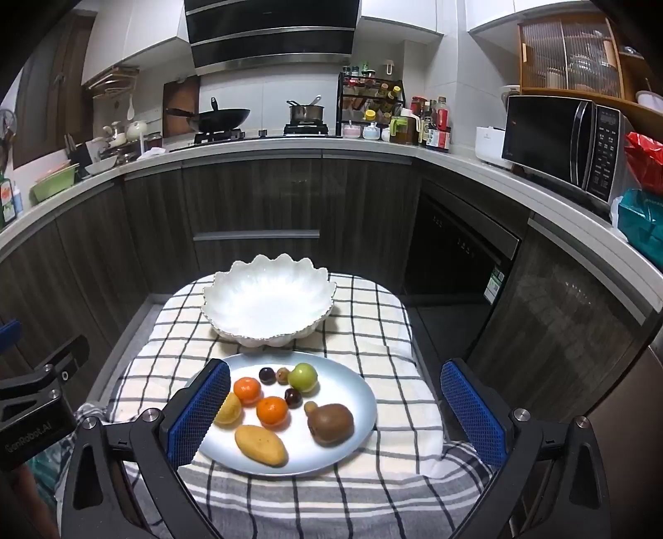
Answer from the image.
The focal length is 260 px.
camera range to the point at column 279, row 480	10.5 inches
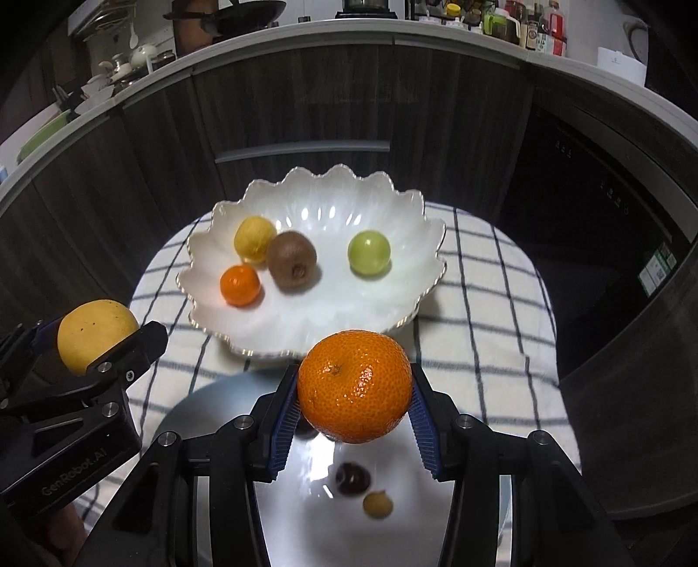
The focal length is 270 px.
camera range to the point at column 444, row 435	2.7 inches
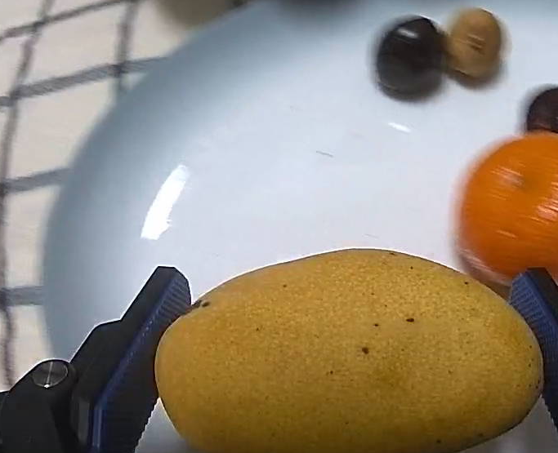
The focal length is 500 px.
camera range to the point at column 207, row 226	7.1 inches
